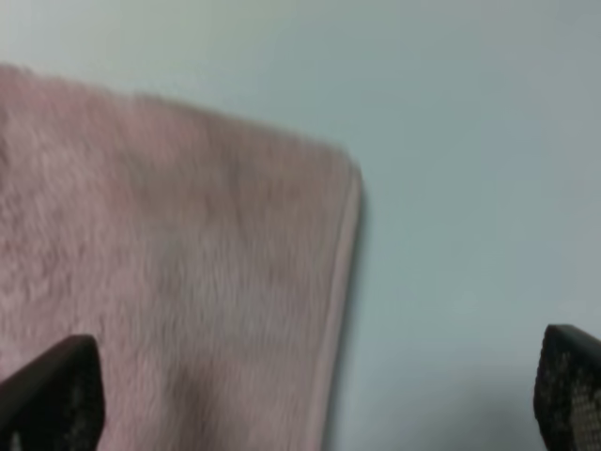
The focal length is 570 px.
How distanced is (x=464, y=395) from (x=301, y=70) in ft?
0.470

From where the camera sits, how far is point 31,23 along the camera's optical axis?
18.4cm

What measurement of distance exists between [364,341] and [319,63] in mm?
106

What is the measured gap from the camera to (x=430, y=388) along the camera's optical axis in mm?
231

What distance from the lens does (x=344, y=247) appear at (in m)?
0.205

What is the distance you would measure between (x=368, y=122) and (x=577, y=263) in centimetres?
11.0

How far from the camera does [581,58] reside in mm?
241

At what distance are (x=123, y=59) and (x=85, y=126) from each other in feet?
0.085

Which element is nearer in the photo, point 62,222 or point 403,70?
point 62,222

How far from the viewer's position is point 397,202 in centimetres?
21.9

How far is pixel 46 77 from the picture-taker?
0.187 meters

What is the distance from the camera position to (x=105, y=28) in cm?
19.0

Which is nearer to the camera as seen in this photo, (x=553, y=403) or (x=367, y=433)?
(x=553, y=403)

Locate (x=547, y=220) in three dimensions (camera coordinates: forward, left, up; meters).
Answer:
(0.238, -0.101, 0.003)

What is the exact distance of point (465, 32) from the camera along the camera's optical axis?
0.225 m

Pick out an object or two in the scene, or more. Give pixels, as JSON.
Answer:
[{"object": "flatter stitched hem", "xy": [339, 310]}]

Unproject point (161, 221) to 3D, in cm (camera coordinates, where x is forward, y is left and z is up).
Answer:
(18.7, 4.6, 0.2)
